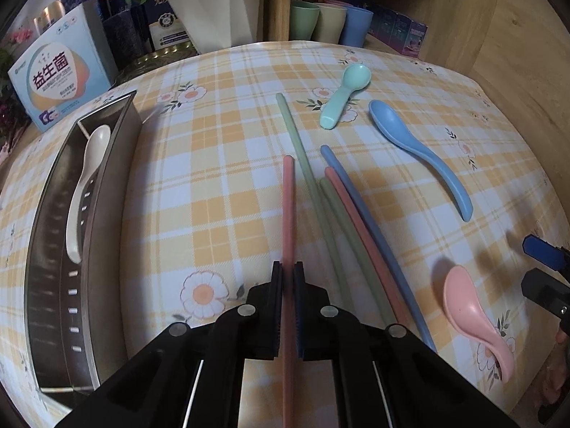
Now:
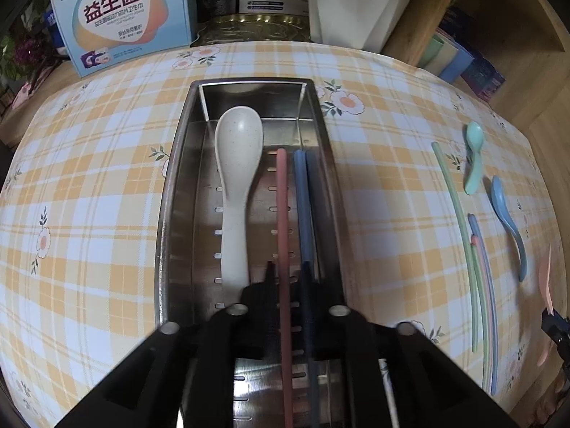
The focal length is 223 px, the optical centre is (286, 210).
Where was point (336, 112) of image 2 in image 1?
[176, 105]
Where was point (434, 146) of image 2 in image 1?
[277, 98]
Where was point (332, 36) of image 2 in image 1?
[205, 45]
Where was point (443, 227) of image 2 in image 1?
[268, 167]
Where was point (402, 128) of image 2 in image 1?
[241, 95]
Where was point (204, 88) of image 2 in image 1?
[81, 122]
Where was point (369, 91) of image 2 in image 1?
[219, 78]
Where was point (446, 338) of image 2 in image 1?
hidden
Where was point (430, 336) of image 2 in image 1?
[238, 295]
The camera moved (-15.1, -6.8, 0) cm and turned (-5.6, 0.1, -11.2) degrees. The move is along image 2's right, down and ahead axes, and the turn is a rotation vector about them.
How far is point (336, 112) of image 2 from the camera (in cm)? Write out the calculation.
Match in image 1: (176, 105)
Lens distortion: too large to triangulate
Depth ~ 20.3 cm
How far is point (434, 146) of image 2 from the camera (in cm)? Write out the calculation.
Match in image 1: (277, 98)
Lens distortion: too large to triangulate
Depth ~ 20.7 cm
